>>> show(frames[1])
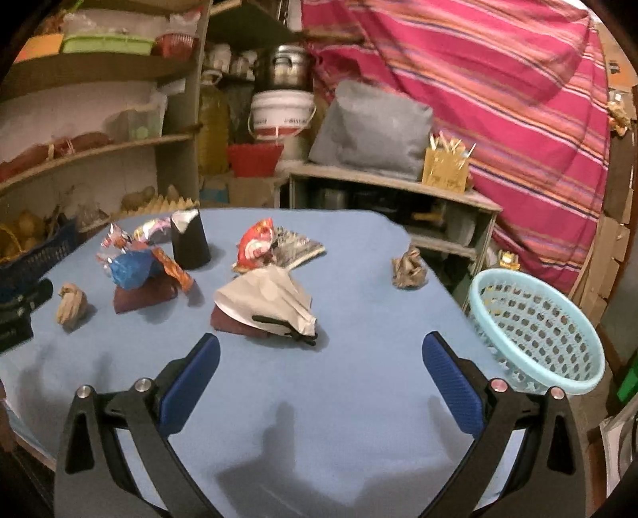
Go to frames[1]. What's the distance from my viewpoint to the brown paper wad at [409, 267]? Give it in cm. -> 28 centimetres
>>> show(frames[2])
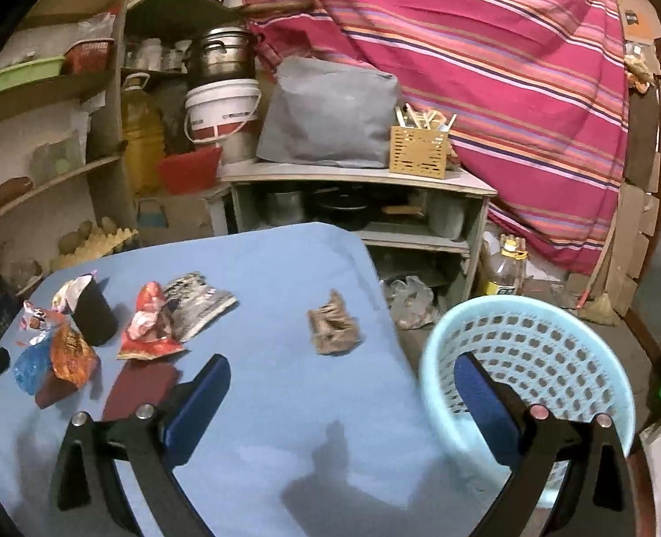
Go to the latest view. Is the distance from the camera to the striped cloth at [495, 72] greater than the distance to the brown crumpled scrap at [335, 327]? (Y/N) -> Y
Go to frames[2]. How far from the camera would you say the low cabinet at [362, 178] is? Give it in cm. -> 66 centimetres
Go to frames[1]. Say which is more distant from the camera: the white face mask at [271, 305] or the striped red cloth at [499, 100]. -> The striped red cloth
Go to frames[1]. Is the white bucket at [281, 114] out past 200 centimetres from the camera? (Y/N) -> N
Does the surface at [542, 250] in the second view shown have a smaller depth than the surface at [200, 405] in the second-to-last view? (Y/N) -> N
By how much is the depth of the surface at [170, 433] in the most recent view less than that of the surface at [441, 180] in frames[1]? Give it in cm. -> 65 centimetres
